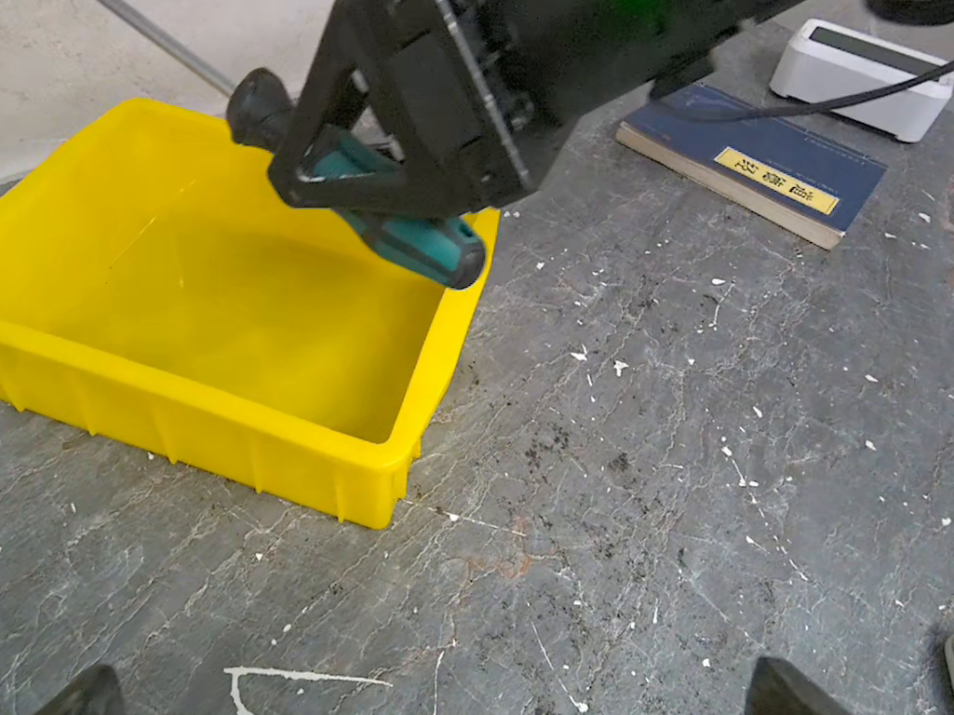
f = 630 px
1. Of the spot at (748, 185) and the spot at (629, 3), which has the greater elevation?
spot at (629, 3)
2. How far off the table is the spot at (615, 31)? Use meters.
0.215
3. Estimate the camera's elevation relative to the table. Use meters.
0.287
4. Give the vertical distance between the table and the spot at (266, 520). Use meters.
0.000
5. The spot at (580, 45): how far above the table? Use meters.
0.210
